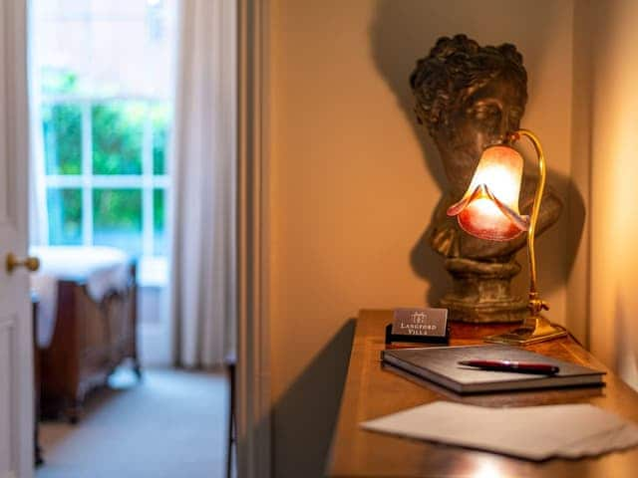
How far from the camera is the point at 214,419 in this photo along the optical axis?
422 cm

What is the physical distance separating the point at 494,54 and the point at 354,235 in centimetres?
59

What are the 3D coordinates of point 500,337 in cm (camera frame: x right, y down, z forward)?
(34, 19, 165)

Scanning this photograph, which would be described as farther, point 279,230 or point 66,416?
point 66,416

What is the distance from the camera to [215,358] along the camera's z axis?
17.9 feet

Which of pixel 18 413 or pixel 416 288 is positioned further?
pixel 18 413

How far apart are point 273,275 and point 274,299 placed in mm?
62

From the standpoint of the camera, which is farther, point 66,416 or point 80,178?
point 80,178

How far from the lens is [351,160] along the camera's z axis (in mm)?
2209

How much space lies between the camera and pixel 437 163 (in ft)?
7.17

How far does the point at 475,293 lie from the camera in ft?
6.37

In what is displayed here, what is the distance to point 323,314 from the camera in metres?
2.24

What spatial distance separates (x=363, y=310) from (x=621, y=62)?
85 cm

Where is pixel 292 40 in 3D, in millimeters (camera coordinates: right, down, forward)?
(-67, -501, 2199)

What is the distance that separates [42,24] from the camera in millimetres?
5672

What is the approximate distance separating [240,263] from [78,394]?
2257mm

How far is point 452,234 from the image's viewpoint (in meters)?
2.00

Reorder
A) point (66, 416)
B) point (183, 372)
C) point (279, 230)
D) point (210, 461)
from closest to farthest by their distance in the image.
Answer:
1. point (279, 230)
2. point (210, 461)
3. point (66, 416)
4. point (183, 372)

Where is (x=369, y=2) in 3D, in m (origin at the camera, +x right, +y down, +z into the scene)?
(0.13, -0.59, 2.18)

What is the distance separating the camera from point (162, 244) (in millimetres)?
5871

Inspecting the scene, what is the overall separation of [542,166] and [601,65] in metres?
0.34

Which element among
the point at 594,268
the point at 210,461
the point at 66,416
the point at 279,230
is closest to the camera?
the point at 594,268

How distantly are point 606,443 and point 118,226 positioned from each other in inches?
203
